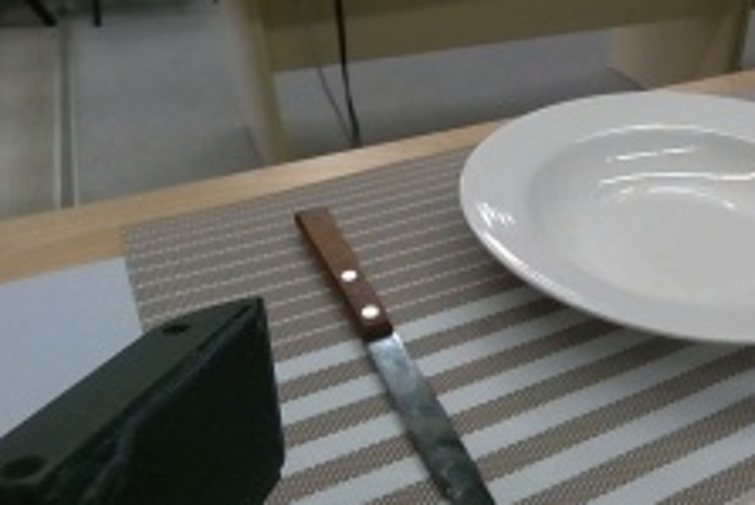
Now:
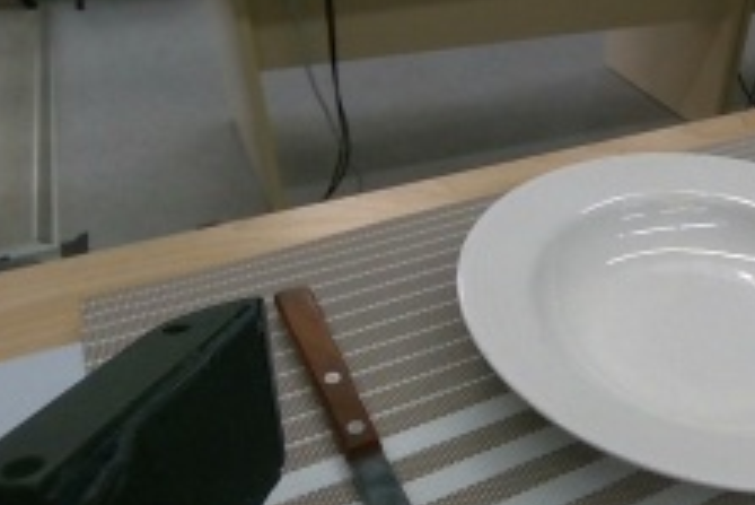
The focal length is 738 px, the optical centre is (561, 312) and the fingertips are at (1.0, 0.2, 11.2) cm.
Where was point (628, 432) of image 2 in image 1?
[617, 303]
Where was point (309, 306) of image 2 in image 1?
[327, 224]
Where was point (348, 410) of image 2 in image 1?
[363, 299]
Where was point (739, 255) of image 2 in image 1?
[715, 175]
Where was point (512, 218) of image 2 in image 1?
[508, 146]
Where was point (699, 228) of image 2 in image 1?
[678, 153]
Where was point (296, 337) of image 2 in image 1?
[316, 248]
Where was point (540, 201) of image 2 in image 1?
[532, 133]
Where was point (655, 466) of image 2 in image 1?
[639, 324]
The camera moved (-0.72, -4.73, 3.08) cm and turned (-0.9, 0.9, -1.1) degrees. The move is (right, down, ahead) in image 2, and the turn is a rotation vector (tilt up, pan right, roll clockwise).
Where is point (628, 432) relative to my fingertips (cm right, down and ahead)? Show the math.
Same point in image 1: (617, 303)
Lens distortion: small
With the camera's turn undone = (617, 303) rotated by (0.9, -0.9, 1.1) degrees = (606, 292)
Shift in y = 292 - 432 = -140 px
Pixels from centre = 292 - 312 = -20 px
Depth = (focal length * move down - pixels from centre * move ahead) / shift = (738 * (-4.73) - (-20) * 3.08) / (-140) = (-3490.74 - (-61.6)) / (-140) = -3429.14 / (-140) = 24.5 cm
Right of the camera = (x - centre x) * depth / focal length = (628 - 561) * 24.5 / 738 = 2.2 cm
Down from the camera = (y - centre y) * depth / focal length = (432 - 312) * 24.5 / 738 = 4.0 cm
From the fingertips = (right, down, depth) - fingertips = (2.2, 4.0, 24.5) - (1.0, 0.2, 11.2) = (1.2, 3.8, 13.3) cm
Would closing now pinch that exact spot? no
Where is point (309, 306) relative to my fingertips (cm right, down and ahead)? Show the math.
Same point in image 1: (327, 224)
Lens distortion: small
With the camera's turn undone = (327, 224) rotated by (0.9, -0.9, 1.1) degrees = (316, 207)
Shift in y = 207 - 306 = -99 px
Pixels from centre = 207 - 312 = -105 px
Depth = (focal length * move down - pixels from centre * move ahead) / shift = (738 * (-4.73) - (-105) * 3.08) / (-99) = (-3490.74 - (-323.4)) / (-99) = -3167.34 / (-99) = 32.0 cm
Right of the camera = (x - centre x) * depth / focal length = (309 - 561) * 32.0 / 738 = -10.9 cm
Down from the camera = (y - centre y) * depth / focal length = (306 - 312) * 32.0 / 738 = -0.3 cm
From the fingertips = (right, down, depth) - fingertips = (-10.9, -0.3, 32.0) - (1.0, 0.2, 11.2) = (-11.9, -0.5, 20.8) cm
Would closing now pinch that exact spot? no
